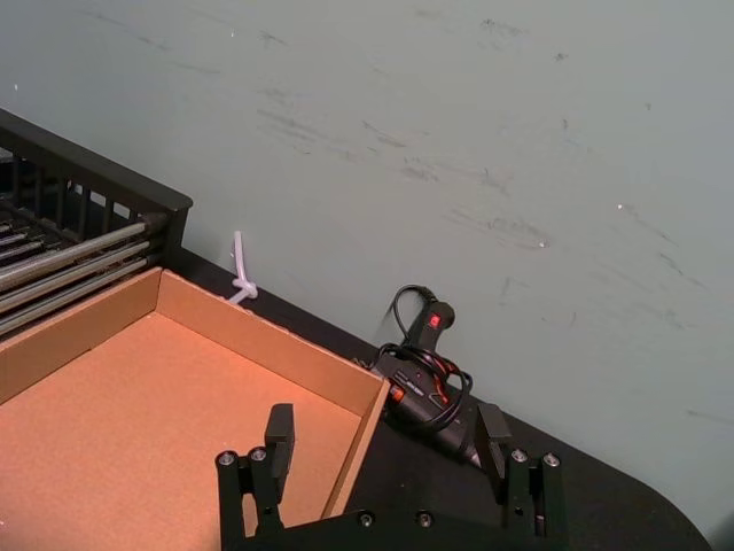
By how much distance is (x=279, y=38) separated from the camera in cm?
37.1

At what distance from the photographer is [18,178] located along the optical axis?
1.202ft

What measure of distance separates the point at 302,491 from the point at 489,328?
22.2cm

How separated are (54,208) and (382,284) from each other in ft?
0.958

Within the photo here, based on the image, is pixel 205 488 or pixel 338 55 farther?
pixel 338 55

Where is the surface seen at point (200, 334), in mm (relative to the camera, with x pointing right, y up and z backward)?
(-137, -42, -364)

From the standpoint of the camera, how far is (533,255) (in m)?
0.380

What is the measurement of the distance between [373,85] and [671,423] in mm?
393

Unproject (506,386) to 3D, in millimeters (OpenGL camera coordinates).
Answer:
(131, -100, -431)

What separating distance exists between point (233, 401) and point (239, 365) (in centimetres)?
3.8

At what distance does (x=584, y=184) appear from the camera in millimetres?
350

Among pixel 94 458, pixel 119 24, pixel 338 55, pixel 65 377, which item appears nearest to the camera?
pixel 94 458

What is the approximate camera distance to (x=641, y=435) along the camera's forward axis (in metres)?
0.413

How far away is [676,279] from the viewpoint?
1.173ft

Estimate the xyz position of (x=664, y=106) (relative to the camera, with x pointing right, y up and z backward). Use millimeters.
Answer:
(210, 125, -319)

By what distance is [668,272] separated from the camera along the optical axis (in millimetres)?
357

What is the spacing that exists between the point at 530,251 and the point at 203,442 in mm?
288

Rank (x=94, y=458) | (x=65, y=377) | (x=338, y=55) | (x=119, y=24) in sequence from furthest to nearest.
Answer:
1. (x=119, y=24)
2. (x=338, y=55)
3. (x=65, y=377)
4. (x=94, y=458)

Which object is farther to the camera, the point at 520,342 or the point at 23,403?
the point at 520,342

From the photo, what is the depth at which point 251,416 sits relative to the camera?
0.313 metres

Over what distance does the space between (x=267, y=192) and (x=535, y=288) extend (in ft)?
0.843

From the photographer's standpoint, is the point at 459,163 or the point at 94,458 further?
the point at 459,163

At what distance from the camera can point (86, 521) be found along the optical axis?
219mm
